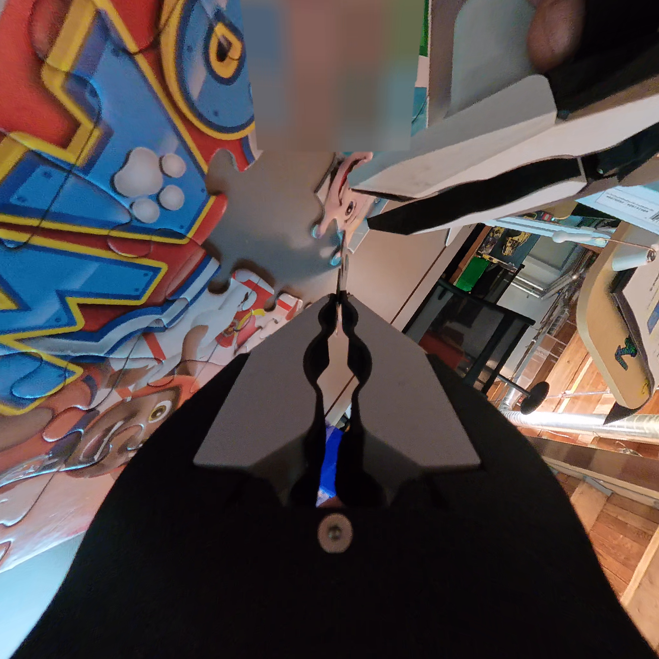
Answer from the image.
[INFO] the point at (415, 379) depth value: 8.5cm.
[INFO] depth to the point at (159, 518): 5.6cm.
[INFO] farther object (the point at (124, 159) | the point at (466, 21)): The point at (466, 21).
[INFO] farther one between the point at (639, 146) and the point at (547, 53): The point at (639, 146).
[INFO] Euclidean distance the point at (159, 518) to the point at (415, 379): 6.5cm.
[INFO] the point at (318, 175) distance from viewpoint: 11.7cm.
